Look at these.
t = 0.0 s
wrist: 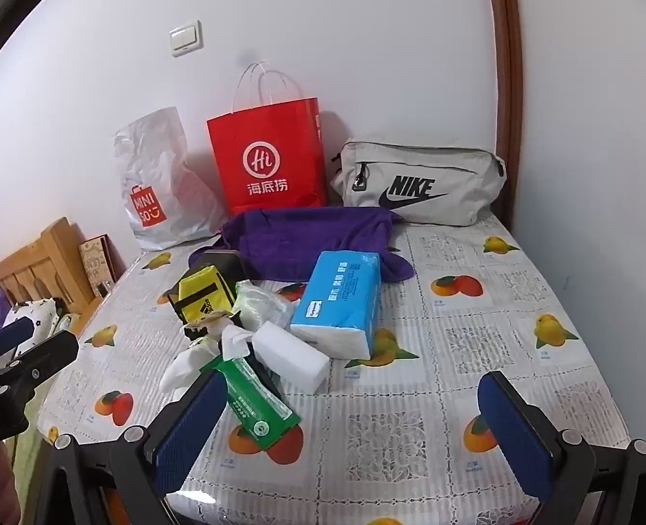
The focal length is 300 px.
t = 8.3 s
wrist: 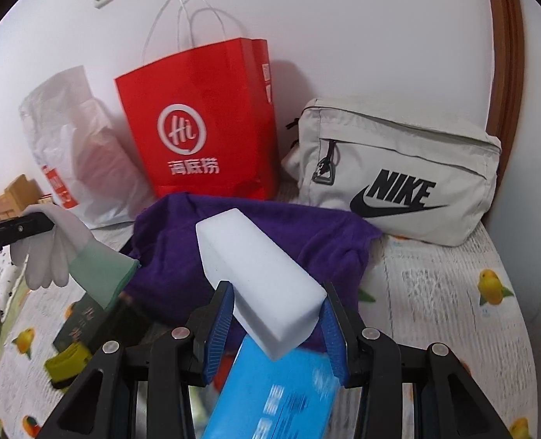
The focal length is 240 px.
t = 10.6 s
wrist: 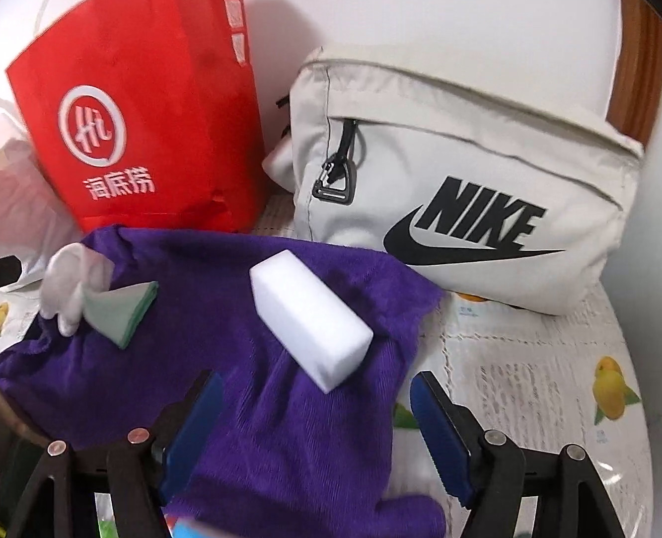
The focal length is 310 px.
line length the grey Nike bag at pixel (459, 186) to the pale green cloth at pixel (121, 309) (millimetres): 278
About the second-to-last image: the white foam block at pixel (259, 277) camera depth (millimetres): 108
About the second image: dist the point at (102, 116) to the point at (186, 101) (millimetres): 217
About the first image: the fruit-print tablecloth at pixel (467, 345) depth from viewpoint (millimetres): 324
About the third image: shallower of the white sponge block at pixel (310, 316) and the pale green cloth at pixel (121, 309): white sponge block
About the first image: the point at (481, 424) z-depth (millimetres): 233
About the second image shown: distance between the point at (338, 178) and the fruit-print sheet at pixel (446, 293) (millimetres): 216
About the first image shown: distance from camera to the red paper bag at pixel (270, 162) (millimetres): 609
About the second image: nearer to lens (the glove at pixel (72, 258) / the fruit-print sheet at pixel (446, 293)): glove
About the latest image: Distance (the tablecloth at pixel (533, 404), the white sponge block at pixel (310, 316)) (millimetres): 181
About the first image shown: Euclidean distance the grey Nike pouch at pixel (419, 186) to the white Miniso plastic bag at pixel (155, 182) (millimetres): 561
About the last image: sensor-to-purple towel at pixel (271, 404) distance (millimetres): 177
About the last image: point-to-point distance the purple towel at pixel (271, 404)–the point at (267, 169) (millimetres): 196
